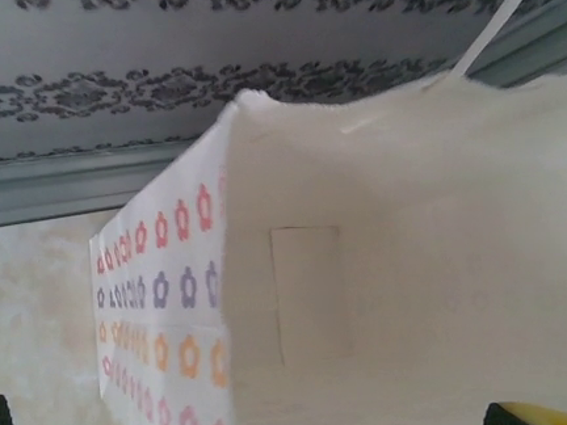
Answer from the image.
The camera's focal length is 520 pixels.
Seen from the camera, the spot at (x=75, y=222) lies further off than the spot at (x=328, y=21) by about 61 mm.
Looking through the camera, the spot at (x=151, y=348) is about 197 mm away.
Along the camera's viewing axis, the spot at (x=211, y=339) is 143 mm out.
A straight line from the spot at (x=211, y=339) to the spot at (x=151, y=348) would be 66 mm long.
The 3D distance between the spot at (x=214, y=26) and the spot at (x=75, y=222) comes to 176 mm.
